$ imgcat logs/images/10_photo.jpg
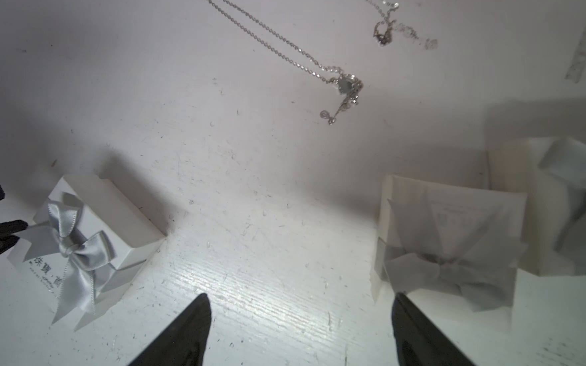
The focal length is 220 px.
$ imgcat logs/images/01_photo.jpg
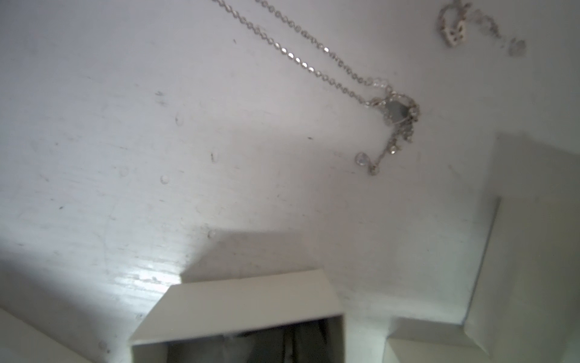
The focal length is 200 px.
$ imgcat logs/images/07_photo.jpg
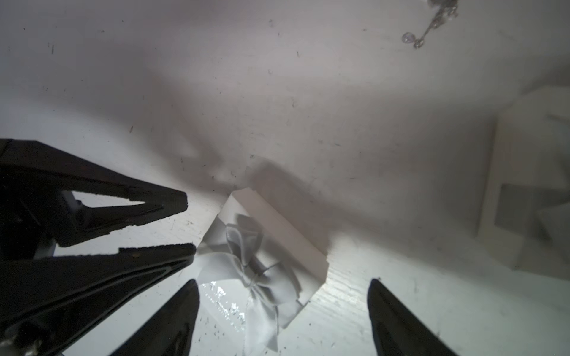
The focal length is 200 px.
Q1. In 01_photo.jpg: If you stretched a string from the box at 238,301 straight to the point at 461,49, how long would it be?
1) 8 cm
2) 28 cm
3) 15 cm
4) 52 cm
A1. 3

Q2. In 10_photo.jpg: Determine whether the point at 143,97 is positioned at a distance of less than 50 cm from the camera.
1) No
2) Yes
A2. 2

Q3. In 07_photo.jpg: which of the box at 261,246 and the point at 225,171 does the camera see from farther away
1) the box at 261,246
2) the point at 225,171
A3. 2

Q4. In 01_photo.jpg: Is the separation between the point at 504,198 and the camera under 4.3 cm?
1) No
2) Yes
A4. 1

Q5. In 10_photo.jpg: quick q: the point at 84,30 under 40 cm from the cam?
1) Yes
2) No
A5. 1

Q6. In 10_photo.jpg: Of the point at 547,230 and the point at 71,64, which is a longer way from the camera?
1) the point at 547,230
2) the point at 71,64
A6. 2

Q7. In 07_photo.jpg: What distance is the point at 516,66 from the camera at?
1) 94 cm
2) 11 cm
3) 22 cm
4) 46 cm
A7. 2

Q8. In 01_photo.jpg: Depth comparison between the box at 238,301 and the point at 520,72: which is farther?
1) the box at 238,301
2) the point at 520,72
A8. 2

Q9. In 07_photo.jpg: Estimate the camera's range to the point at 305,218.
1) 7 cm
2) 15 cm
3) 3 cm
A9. 2

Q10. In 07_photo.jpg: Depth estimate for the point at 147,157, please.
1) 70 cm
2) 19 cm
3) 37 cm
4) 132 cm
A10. 2

